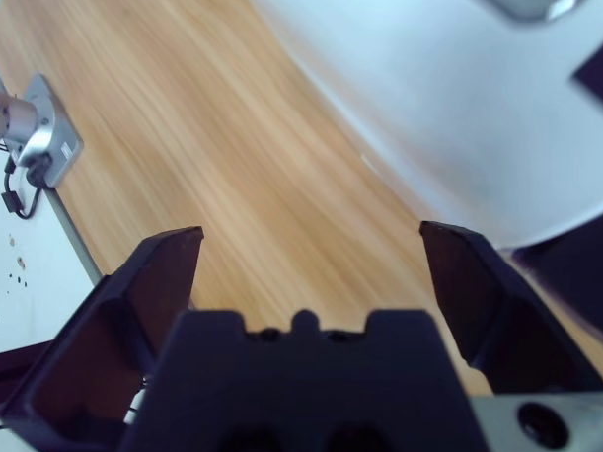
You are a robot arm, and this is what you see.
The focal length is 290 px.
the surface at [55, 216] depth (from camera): 18.9 in
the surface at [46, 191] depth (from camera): 19.4 in
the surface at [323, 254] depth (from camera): 12.2 in
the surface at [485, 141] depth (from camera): 3.4 in
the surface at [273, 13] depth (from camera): 5.8 in
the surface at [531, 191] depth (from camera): 3.2 in
